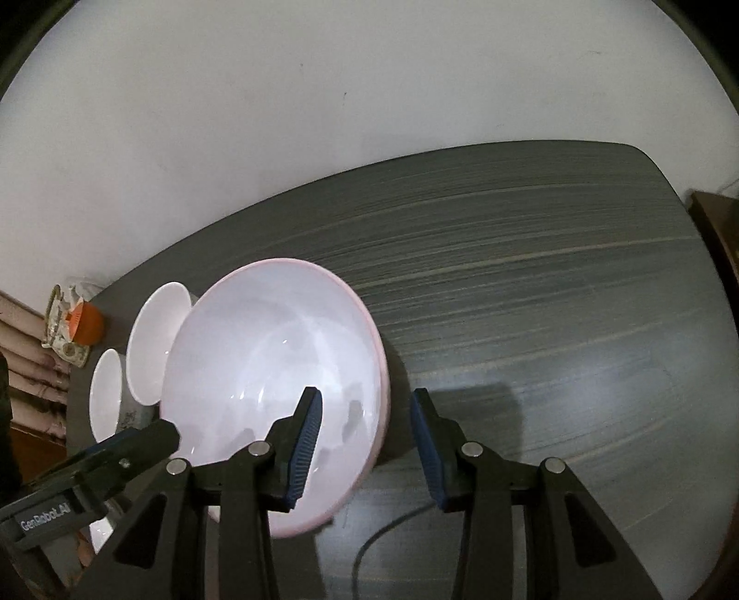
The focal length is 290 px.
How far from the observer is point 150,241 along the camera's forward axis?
33.3 cm

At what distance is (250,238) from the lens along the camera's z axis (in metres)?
0.298

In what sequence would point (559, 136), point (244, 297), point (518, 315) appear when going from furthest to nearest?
point (559, 136), point (518, 315), point (244, 297)

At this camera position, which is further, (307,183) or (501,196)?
(307,183)

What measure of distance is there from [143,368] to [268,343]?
0.515 feet

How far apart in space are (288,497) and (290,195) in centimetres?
32.0

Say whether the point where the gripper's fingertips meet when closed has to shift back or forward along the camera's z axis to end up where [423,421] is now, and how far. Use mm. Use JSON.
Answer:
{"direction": "back", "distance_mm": 40}

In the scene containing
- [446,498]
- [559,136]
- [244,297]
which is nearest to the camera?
[446,498]

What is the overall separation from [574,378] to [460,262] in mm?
128

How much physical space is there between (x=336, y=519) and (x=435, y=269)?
8.22 inches

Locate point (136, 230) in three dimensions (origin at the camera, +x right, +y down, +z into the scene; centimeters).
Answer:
(-35.1, -13.1, 30.2)

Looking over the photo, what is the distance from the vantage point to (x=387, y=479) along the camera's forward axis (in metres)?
0.171

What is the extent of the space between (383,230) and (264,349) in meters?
0.148

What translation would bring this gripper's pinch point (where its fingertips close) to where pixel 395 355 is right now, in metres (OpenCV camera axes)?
(0.018, -0.009, 0.075)

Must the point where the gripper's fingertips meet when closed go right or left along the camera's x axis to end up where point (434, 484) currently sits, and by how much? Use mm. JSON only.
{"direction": "right", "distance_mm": 18}

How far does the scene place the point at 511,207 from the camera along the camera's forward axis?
222mm

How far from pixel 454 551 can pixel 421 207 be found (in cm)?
28.7

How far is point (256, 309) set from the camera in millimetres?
172

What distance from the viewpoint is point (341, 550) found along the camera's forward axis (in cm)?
15.6

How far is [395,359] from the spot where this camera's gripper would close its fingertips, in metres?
0.076

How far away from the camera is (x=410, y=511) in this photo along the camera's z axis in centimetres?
15.8

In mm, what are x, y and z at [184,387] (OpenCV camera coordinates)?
(-124, 47, 157)

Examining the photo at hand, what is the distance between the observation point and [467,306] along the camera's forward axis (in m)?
0.202

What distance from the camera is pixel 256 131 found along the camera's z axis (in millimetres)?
217

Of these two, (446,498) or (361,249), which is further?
(361,249)

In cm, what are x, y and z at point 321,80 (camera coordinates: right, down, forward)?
(-4.1, -20.5, 17.7)
